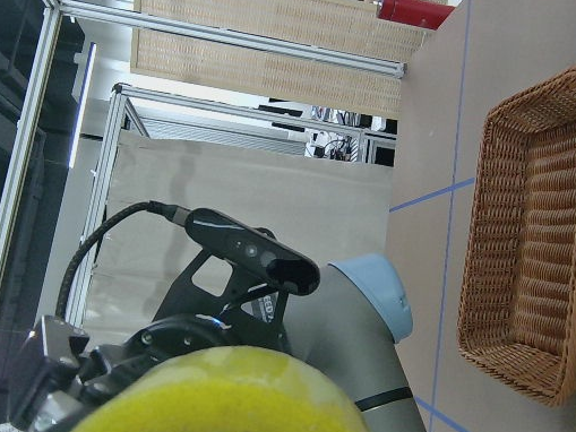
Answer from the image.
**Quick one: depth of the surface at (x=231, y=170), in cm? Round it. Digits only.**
176

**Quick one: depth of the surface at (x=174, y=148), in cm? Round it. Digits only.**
176

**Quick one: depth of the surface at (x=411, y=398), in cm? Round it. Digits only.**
39

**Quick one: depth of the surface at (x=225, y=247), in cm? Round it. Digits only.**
32

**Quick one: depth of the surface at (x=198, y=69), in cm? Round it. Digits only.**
172

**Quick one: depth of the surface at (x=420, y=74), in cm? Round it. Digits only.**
125

